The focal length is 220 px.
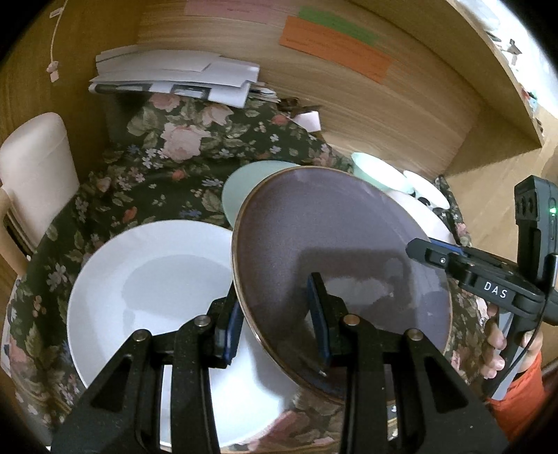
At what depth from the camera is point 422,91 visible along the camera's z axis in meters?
0.31

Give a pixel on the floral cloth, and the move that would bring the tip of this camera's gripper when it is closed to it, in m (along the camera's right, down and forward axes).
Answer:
[167,164], offset (-0.146, -0.114, 0.116)

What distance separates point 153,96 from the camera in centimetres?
18.4

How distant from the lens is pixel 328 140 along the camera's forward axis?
412 millimetres

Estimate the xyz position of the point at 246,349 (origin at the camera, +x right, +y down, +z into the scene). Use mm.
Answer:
(-25, 98, 147)

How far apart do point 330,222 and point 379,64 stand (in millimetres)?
353

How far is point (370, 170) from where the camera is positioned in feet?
1.42

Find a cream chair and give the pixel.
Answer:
(35, 168)

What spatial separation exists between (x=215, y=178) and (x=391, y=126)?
380 millimetres

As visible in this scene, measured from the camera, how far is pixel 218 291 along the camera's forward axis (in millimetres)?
178

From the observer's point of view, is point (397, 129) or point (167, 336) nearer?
point (167, 336)

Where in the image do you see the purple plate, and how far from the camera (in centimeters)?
(342, 265), 15.6 centimeters

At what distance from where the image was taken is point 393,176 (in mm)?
420

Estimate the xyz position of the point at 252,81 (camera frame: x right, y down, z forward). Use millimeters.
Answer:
(-31, -165, 205)

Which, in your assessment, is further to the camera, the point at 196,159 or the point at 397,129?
the point at 397,129

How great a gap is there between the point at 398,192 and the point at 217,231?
290 mm

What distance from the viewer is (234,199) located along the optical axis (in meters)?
0.25

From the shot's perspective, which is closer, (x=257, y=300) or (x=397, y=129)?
(x=257, y=300)

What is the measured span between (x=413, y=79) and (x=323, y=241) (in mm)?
416

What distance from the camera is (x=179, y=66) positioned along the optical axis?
0.19m

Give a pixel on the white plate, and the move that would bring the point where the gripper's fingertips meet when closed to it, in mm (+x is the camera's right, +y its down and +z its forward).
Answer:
(153,279), offset (-110, 14, 31)
